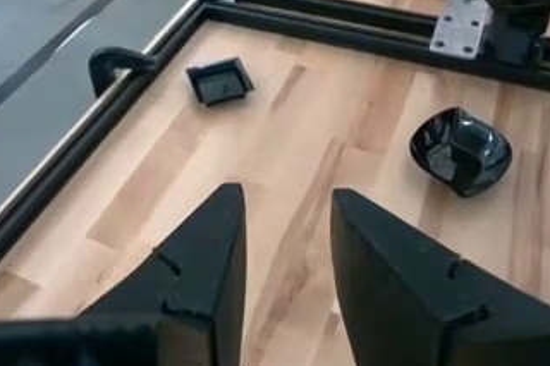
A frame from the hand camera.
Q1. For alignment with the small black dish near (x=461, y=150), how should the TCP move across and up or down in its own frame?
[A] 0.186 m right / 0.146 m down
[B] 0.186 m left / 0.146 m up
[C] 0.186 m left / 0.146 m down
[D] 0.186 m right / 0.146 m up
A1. [A]

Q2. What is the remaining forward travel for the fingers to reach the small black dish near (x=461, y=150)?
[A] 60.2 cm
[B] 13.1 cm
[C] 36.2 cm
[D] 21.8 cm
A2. [C]

